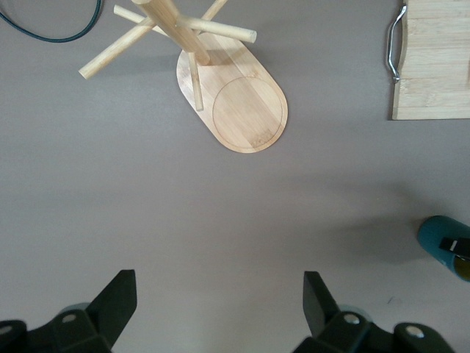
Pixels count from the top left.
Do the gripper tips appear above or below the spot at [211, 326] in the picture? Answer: above
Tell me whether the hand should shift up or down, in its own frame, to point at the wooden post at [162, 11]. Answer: up
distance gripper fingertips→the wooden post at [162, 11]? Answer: 0.218 m
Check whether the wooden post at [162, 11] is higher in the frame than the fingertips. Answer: yes
